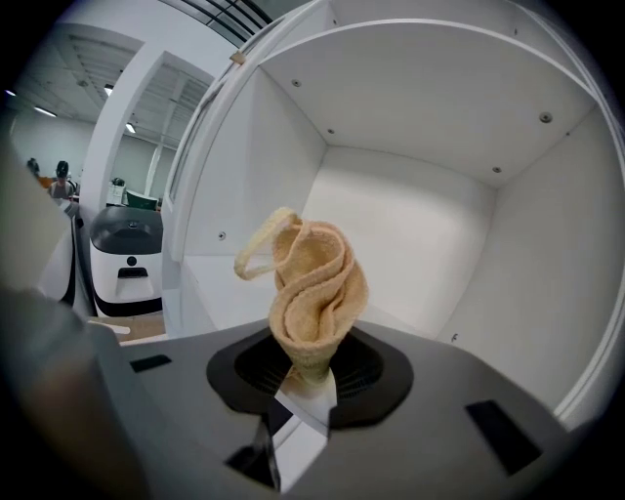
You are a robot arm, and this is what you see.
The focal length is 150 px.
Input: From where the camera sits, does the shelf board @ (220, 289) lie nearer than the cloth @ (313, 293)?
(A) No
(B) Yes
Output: (A) No
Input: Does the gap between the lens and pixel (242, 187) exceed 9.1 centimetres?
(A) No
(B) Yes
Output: (B) Yes
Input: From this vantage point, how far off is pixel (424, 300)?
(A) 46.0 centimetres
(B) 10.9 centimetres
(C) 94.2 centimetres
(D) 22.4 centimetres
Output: (D) 22.4 centimetres
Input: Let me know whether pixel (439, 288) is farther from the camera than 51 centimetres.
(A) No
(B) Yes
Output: (A) No
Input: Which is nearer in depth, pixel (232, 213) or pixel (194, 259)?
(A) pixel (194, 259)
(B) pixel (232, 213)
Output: (A) pixel (194, 259)
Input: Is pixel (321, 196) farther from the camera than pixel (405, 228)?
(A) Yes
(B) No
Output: (A) Yes
